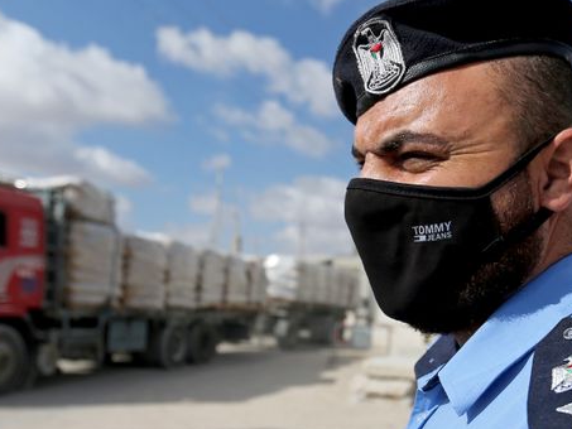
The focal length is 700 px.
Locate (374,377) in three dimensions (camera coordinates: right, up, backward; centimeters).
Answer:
(124, -230, -989)

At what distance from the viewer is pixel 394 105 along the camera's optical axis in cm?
135

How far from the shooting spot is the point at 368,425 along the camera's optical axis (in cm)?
810

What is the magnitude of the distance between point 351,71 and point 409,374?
852cm

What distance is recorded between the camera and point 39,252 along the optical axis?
379 inches

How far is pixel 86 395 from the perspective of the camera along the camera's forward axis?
956 cm

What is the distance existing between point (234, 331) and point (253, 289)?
1.15 m

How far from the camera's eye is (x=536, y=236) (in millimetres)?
1300

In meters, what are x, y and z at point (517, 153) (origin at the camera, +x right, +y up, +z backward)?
(0.42, 0.11, -1.27)

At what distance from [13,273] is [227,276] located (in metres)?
6.62

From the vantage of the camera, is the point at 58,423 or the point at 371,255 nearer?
the point at 371,255

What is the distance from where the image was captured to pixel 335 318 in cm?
2258

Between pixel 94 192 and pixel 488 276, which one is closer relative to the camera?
pixel 488 276

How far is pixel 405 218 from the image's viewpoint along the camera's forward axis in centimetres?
139

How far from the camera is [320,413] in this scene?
884 centimetres

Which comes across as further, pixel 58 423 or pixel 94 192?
pixel 94 192

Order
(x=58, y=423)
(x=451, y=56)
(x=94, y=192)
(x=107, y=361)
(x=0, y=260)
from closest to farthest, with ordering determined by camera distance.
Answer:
1. (x=451, y=56)
2. (x=58, y=423)
3. (x=0, y=260)
4. (x=94, y=192)
5. (x=107, y=361)

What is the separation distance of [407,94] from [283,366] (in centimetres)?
1369

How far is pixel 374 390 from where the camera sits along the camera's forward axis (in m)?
9.72

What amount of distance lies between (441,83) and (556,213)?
0.32m

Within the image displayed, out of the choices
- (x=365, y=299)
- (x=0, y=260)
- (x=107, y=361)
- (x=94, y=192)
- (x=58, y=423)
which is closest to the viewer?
(x=58, y=423)

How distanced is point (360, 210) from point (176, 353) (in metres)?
12.6

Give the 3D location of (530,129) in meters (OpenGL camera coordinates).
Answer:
(0.44, 0.15, -1.27)
